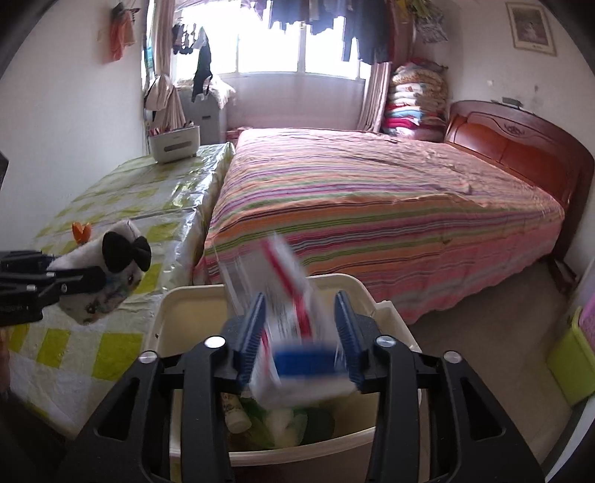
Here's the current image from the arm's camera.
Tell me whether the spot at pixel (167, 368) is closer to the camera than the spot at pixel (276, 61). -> yes
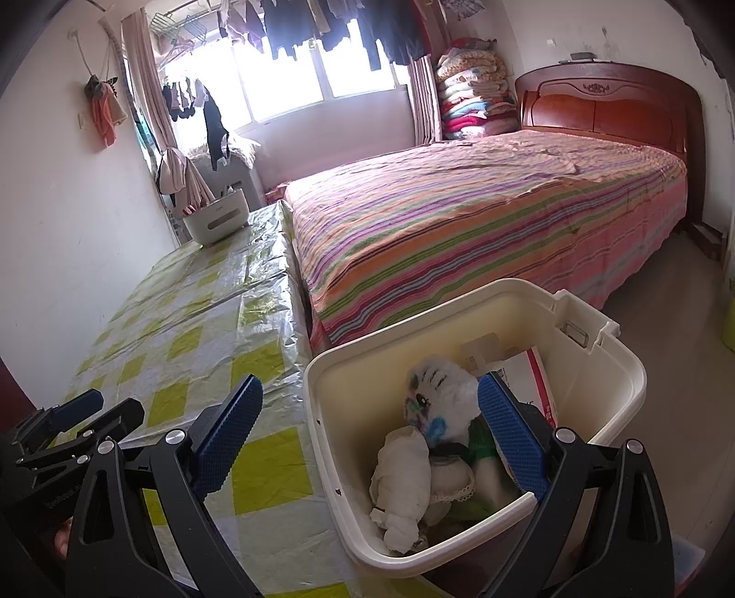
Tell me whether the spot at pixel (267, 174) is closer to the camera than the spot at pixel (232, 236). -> no
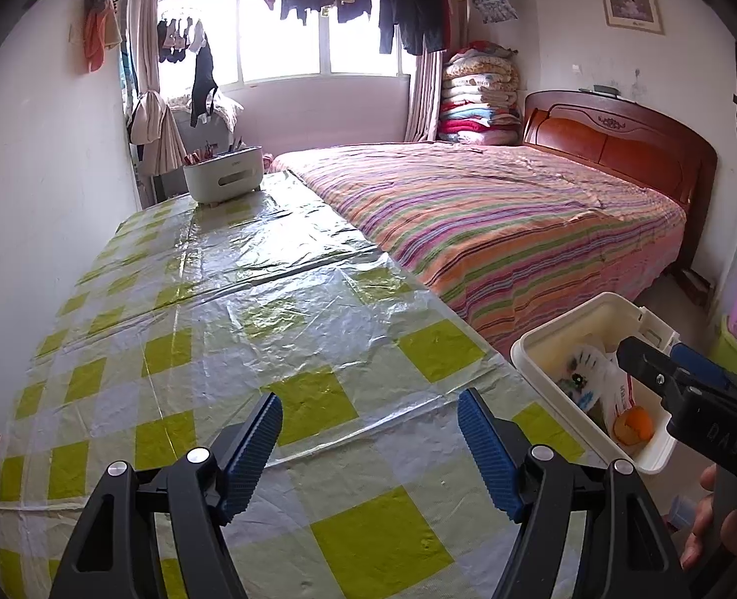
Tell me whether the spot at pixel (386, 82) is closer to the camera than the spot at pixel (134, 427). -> no
